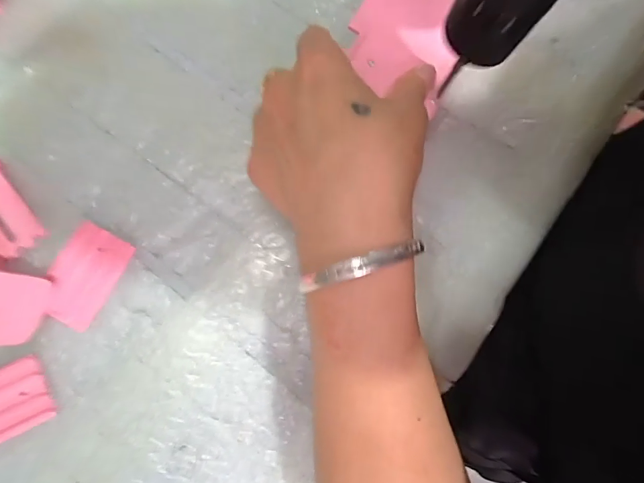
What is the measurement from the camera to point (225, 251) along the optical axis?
0.23 m

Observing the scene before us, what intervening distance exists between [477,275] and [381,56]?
141 mm

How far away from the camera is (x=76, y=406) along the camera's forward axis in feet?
0.71

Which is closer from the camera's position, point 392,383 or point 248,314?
point 392,383

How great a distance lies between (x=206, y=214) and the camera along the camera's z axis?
239mm

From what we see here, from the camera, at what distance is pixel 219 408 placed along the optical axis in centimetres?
21.7

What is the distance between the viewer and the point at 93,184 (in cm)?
24.4

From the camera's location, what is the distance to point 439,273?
23.2 centimetres

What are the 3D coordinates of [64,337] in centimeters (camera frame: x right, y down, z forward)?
(-14.6, 5.5, 22.3)

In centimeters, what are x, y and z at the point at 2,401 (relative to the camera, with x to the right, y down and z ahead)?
(-17.3, 8.6, 21.2)

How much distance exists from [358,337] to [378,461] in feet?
0.15

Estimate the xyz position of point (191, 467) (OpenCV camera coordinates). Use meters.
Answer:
(-0.070, 0.121, 0.210)

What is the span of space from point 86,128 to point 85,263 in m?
0.09

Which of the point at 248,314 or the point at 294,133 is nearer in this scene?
the point at 294,133

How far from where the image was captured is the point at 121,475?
8.27 inches

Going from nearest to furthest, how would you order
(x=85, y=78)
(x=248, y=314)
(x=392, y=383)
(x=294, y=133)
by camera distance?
(x=392, y=383) < (x=294, y=133) < (x=248, y=314) < (x=85, y=78)

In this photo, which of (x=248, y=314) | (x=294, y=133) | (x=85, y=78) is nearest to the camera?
(x=294, y=133)

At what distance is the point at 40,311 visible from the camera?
22.2 centimetres

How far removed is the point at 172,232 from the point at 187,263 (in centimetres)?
2.1

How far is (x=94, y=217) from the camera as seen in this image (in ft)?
0.78

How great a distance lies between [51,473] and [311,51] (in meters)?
0.26

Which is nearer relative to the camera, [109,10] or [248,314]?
[248,314]

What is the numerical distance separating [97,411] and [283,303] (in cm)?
11.7
